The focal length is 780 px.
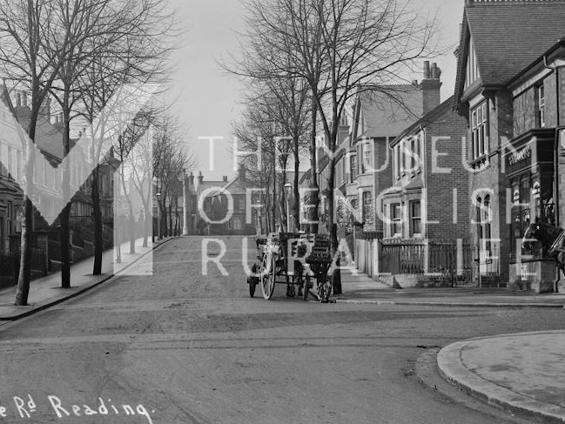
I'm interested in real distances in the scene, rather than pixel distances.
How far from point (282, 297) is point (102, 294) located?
6.35 metres

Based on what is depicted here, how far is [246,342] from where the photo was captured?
12.7m

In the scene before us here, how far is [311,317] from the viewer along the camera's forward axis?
16.9 metres

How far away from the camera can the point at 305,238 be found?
2114cm

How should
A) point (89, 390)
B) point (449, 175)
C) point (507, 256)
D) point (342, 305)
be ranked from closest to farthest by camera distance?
point (89, 390) < point (342, 305) < point (507, 256) < point (449, 175)

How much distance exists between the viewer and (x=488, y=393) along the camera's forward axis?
846 centimetres

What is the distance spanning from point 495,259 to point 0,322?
54.7 ft

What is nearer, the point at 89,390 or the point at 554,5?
the point at 89,390

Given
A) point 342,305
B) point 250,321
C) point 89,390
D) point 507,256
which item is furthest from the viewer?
point 507,256

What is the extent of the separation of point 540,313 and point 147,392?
37.6ft

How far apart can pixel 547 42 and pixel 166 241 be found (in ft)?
143

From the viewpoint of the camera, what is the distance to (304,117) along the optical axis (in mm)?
33380

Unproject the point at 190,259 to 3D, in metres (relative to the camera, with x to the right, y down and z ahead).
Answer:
(-4.93, 2.56, 41.45)

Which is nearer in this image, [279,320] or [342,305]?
[279,320]

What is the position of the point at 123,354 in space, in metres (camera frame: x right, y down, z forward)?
(-2.32, 2.08, 11.28)

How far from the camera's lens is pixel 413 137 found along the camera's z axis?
38.4 meters

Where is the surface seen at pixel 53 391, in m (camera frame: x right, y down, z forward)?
(-2.56, 2.00, 8.63)

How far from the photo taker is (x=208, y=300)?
69.7ft

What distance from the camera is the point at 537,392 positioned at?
845 centimetres

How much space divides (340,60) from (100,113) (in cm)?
1129

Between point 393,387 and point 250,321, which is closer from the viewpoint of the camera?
point 393,387

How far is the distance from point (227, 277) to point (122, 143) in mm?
14759

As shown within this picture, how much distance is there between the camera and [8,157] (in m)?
45.7
